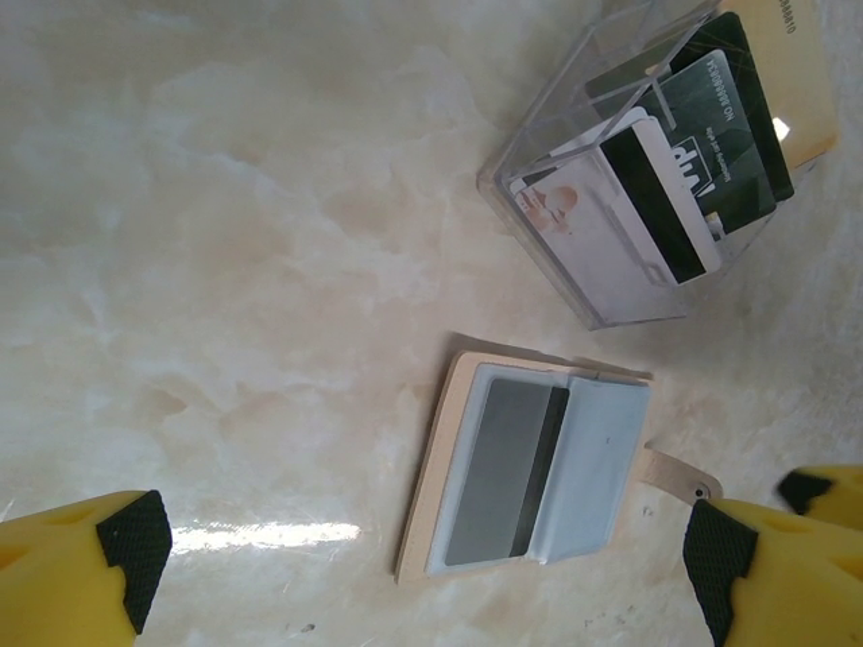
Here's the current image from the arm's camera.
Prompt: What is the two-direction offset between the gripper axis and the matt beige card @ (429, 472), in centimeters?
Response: In gripper coordinates, pointing the fingers straight at the matt beige card @ (429, 472) calls for a shift of 0.1 cm to the right and 7.7 cm down.

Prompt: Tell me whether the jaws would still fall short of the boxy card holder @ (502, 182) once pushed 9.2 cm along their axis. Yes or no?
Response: yes

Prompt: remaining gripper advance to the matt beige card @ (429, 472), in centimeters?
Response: The gripper's remaining advance to be level with the matt beige card @ (429, 472) is 10.0 cm.

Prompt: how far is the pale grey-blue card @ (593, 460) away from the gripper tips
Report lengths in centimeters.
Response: Right now, the pale grey-blue card @ (593, 460) is 20.4 cm from the gripper tips.

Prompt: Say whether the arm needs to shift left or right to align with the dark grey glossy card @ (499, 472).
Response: The lateral correction needed for the dark grey glossy card @ (499, 472) is to the right.

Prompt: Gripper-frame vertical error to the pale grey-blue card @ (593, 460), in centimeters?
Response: For the arm to point straight at the pale grey-blue card @ (593, 460), its up/down shift in the gripper's frame is 11.0 cm down.

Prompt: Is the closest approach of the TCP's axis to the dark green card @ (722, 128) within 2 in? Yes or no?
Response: no

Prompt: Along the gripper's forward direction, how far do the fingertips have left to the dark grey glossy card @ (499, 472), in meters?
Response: Projected onto the approach axis, the distance from the fingertips to the dark grey glossy card @ (499, 472) comes to 0.117 m.

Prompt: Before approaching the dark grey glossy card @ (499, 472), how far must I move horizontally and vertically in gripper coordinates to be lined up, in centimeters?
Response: To line the gripper up with the dark grey glossy card @ (499, 472) in its own frame, it should move 3.3 cm to the right and 9.1 cm down.

